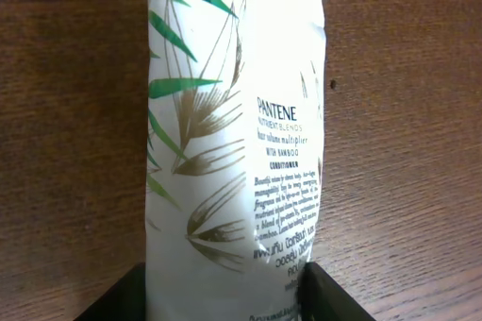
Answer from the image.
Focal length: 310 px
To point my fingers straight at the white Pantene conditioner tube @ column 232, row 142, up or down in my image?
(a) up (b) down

a

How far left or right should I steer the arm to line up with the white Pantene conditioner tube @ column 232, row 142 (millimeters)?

3 mm right

